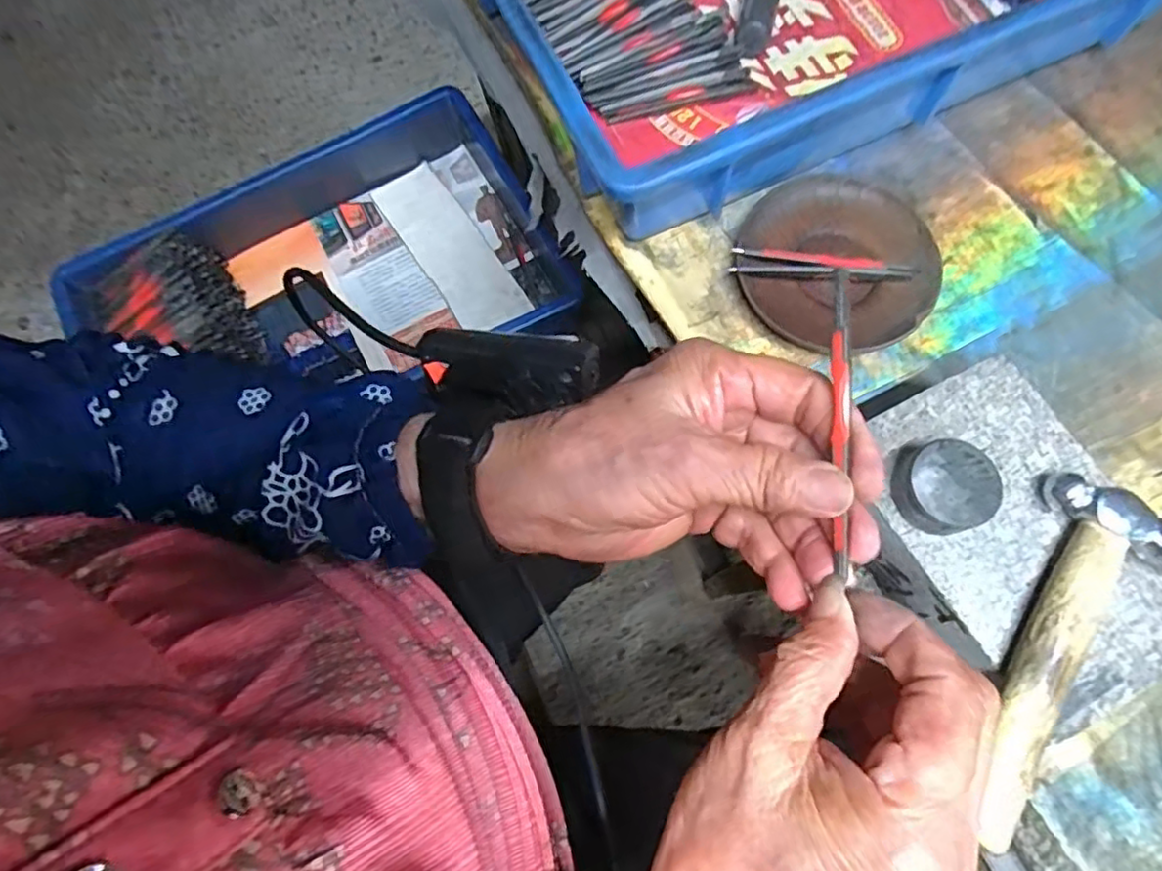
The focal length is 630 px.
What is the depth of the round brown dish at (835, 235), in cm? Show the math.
Endpoints: (737, 277), (942, 277)
Actual span ≈ 12.2 cm
Span in pixels = 942 - 737 = 205 px
Depth = focal length * actual span / span in pixels = 630 * 12.2 / 205 = 37.5 cm
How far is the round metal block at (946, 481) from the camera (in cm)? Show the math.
Endpoints: (889, 485), (1003, 485)
Actual span ≈ 4.9 cm
Span in pixels = 1003 - 889 = 114 px
Depth = focal length * actual span / span in pixels = 630 * 4.9 / 114 = 27.1 cm
